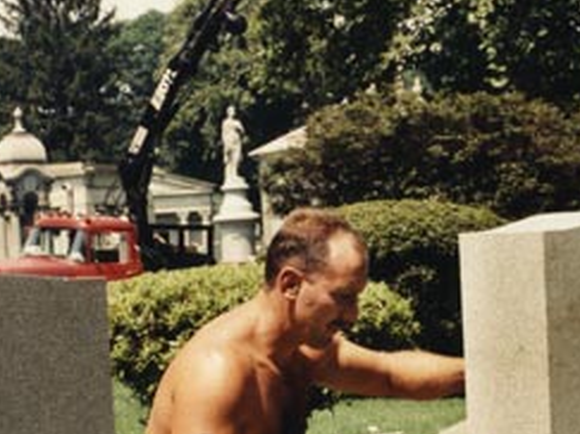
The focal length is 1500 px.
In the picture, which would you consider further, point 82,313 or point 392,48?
point 392,48

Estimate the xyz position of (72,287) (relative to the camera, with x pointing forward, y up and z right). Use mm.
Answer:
(7329, -345, -1066)

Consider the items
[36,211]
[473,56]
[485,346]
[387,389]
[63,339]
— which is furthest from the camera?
[36,211]

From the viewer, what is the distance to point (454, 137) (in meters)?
21.3

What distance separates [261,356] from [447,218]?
13349mm

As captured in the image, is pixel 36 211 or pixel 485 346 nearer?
pixel 485 346

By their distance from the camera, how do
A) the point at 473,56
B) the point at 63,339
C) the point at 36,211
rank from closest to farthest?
1. the point at 63,339
2. the point at 473,56
3. the point at 36,211

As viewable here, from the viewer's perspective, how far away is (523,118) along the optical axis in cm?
2160

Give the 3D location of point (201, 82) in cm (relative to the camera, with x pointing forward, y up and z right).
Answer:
(7220, 643, -423)

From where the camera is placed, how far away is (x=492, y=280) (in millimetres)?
3791

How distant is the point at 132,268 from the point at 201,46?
208 inches

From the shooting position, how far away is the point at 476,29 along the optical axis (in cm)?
2769

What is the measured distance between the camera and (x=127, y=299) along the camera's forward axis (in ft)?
30.7

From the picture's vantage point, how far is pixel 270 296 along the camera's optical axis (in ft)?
14.3

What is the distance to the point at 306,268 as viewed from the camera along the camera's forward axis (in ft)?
14.0

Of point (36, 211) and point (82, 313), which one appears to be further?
point (36, 211)

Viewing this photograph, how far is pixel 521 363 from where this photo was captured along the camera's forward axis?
12.2 feet

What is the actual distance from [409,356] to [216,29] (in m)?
27.2

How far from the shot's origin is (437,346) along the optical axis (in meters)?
18.2

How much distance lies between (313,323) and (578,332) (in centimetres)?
85

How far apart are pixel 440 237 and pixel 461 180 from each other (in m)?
4.33

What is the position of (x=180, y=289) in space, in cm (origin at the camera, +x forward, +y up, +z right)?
(933, -45, -68)

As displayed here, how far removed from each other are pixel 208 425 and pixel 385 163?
713 inches
